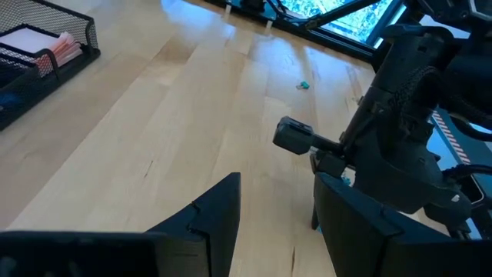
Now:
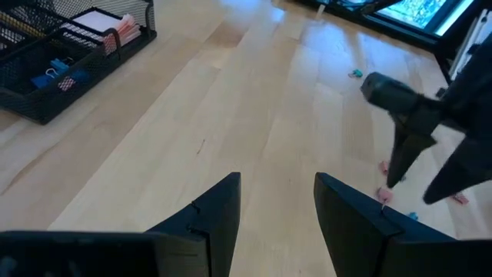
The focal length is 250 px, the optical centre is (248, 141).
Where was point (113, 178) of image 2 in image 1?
[49, 210]
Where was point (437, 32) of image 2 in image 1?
[375, 44]
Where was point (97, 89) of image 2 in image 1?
[30, 114]
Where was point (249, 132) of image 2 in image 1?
[199, 150]
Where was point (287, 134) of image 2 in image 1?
[237, 149]
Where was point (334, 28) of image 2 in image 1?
[282, 43]
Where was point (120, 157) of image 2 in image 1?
[58, 187]
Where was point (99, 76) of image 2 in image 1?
[32, 100]
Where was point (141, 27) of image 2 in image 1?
[81, 45]
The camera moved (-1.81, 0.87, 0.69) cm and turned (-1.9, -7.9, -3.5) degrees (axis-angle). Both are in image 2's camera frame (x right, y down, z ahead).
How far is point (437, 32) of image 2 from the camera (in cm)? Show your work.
Same point in image 1: (375, 44)
Lens distortion: small
Corrected for the turn = (375, 44) rotated by (1.9, 7.9, 3.5) degrees = (431, 35)
Parallax in x = 431 − 437 = -6 px, too small to triangulate
Depth ≈ 58.9 cm
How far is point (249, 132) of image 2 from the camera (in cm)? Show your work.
Same point in image 1: (199, 150)
Lens distortion: small
Corrected for the turn = (199, 150) rotated by (1.9, 7.9, 3.5) degrees = (234, 140)
Parallax in x = 234 − 249 = -15 px
Pixels from centre = 234 − 248 = -14 px
Depth = (focal length × move right − pixels from centre × move ahead) ÷ parallax = (250 × (-1.81) − (-14) × 0.69) ÷ (-15) = (-452.5 − (-9.66)) ÷ (-15) = -442.84 ÷ (-15) = 29.5 cm
